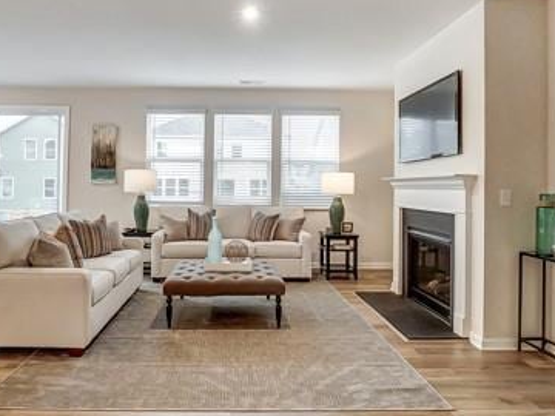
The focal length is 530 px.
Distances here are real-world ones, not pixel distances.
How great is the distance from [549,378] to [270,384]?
1742 millimetres

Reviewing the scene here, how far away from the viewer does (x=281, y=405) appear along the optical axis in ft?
9.51

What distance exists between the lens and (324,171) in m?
7.62

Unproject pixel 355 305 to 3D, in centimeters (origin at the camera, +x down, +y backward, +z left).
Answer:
(95, -533, -75)

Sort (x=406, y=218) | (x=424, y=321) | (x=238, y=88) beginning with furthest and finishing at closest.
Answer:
(x=238, y=88)
(x=406, y=218)
(x=424, y=321)

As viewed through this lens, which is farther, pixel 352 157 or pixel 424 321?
pixel 352 157

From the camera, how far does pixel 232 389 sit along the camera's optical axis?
10.2 feet

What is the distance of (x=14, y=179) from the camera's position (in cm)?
733

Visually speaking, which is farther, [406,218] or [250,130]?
[250,130]

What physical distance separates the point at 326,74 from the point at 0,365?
469 centimetres

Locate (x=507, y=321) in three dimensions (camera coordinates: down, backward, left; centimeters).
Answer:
(82, -406, -168)

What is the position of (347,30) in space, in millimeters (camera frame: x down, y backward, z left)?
(-1568, -4599, -614)

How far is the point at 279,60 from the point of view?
5704mm

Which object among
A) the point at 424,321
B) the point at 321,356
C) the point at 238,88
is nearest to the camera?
the point at 321,356

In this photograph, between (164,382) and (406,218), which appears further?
(406,218)

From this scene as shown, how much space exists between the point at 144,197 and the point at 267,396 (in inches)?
177

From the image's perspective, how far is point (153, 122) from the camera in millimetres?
7386

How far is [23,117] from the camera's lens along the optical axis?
7.31 metres

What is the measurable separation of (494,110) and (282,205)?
398 cm

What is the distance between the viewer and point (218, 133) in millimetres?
7441

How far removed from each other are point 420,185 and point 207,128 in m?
3.41

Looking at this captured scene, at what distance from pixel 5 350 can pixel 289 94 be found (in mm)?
5038

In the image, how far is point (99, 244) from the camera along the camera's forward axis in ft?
16.9
